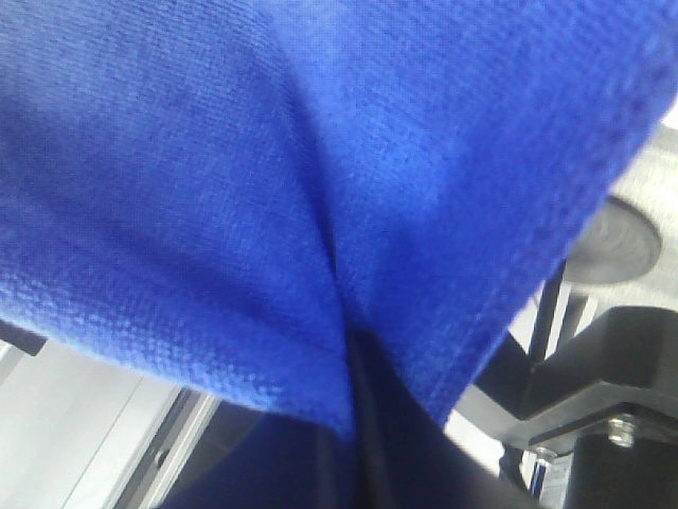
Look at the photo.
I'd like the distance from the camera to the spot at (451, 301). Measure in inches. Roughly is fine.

4 in.

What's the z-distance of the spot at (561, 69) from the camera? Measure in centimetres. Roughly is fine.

8 cm.

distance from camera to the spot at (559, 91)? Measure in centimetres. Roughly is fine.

8 cm.

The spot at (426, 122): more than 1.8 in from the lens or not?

Yes.

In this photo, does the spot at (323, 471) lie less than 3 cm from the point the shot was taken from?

No.

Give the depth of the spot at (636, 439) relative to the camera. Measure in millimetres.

174 mm.

